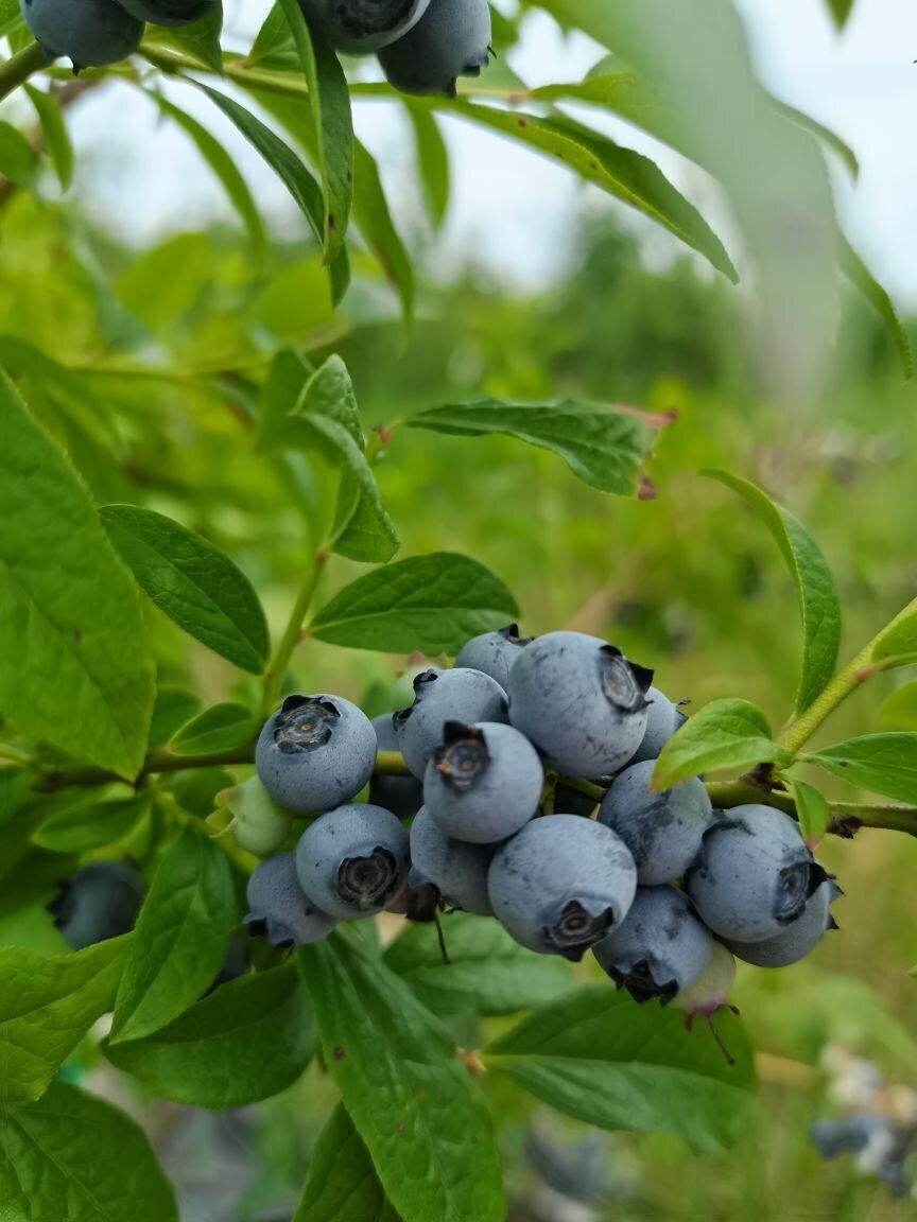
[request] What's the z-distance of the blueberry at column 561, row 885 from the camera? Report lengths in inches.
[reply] Around 6.4 inches.
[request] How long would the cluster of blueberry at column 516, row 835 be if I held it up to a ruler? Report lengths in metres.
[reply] My estimate is 0.062 metres.
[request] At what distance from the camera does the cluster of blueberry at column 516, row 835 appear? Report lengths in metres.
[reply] I'd say 0.167 metres.
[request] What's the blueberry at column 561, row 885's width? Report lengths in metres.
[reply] Probably around 0.015 metres.
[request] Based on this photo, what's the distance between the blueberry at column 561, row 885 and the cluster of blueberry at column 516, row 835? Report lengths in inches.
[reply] Looks like 0.3 inches.
